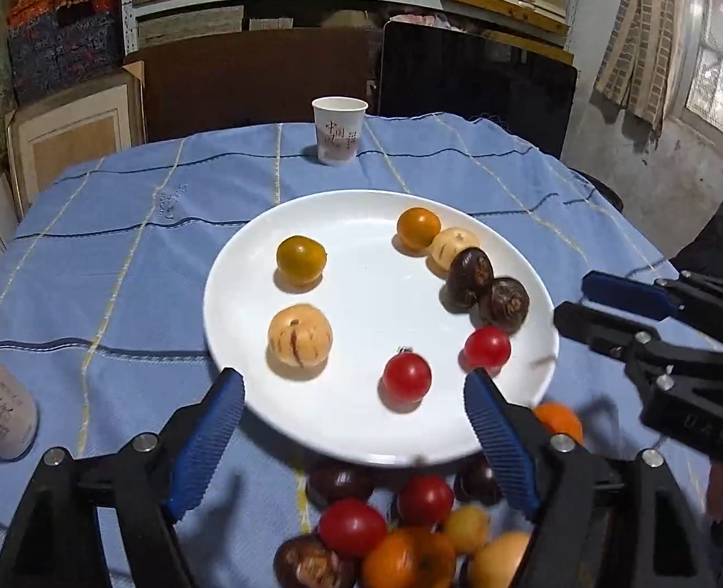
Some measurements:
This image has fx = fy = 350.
the spot at (60, 203) minus the spot at (649, 289) depth - 20.4 centimetres
farthest of the spot at (558, 25) and the spot at (348, 340) - the spot at (558, 25)
point-to-point distance the spot at (649, 289)–the spot at (266, 260) - 26.8 centimetres
the spot at (190, 281) distance from viewpoint - 27.0 centimetres
